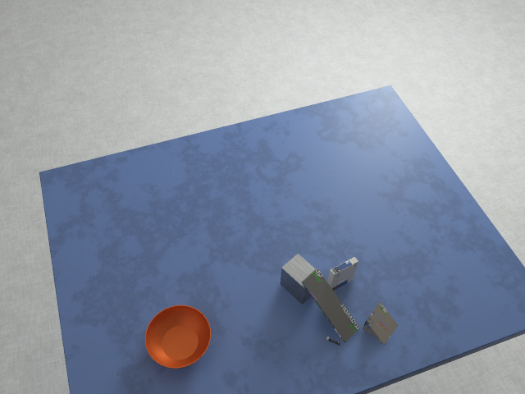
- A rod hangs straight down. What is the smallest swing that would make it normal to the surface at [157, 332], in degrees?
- 47 deg
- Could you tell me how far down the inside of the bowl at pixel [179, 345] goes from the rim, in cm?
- 3.5cm
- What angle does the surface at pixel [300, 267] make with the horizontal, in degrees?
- 0 deg
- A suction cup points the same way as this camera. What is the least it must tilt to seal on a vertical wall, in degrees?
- 53 deg
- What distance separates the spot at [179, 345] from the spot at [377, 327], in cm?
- 38.9cm
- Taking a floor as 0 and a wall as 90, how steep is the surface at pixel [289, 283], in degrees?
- 90 deg
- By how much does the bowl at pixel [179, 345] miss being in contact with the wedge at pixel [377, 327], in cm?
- 29.9cm
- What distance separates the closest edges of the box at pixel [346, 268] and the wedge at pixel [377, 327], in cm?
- 8.0cm
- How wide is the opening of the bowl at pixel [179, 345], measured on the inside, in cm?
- 12.2cm
